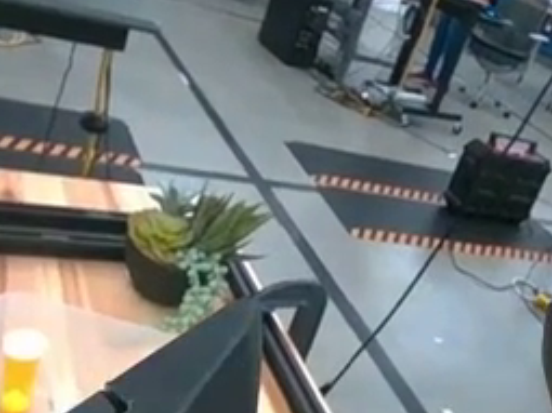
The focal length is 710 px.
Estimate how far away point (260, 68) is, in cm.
497.7
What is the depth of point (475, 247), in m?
3.447
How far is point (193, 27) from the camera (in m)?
5.281
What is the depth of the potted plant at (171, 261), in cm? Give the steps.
True size ≈ 12.2 cm
Opposite edges: (148, 299), (213, 194)
Apparent size = √((213 - 148)² + (299 - 194)²) = 123 px
Depth = focal length · true size / apparent size = 710 · 12.2 / 123 = 70.4 cm
